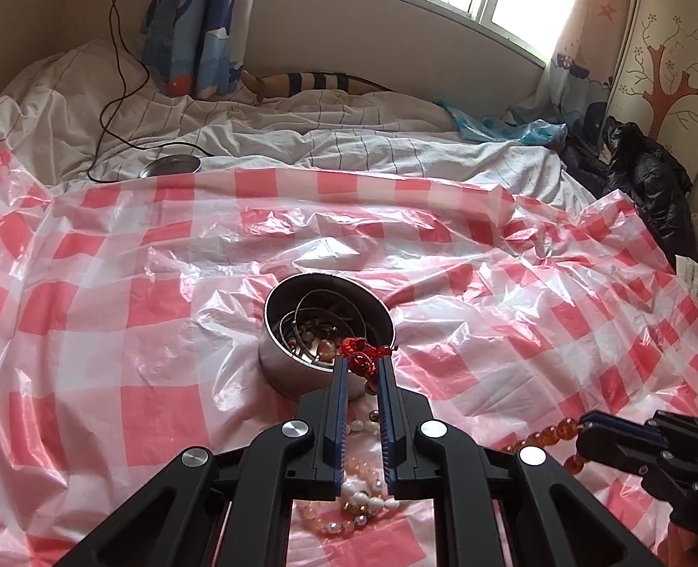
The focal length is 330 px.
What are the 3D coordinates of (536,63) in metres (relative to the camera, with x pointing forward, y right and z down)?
(0.937, 0.756, -0.898)

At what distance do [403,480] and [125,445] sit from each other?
0.178 m

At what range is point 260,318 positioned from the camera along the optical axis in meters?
0.266

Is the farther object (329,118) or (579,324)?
(329,118)

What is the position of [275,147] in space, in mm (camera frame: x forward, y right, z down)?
(561, -138, -254)

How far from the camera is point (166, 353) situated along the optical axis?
0.667ft

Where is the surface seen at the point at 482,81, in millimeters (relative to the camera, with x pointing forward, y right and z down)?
(971, 493, -756)

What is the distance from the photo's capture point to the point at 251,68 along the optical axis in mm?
742

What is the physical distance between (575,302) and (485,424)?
26.0 centimetres

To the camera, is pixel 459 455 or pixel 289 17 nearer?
pixel 459 455

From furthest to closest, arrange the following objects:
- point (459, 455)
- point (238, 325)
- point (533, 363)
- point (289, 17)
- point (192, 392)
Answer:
point (289, 17)
point (533, 363)
point (238, 325)
point (192, 392)
point (459, 455)

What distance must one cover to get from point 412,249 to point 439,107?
73.7 cm

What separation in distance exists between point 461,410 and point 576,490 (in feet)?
0.672

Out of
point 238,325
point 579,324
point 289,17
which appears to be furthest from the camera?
point 289,17

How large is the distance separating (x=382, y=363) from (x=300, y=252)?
23.7 centimetres

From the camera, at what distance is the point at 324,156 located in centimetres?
58.0

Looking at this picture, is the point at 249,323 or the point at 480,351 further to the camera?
the point at 480,351

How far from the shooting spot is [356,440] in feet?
0.688

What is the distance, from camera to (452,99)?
39.29 inches

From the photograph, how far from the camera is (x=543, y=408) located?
235 mm

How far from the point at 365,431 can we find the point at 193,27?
2.581 feet

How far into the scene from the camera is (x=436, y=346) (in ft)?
0.948

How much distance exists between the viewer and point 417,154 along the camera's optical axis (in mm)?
631
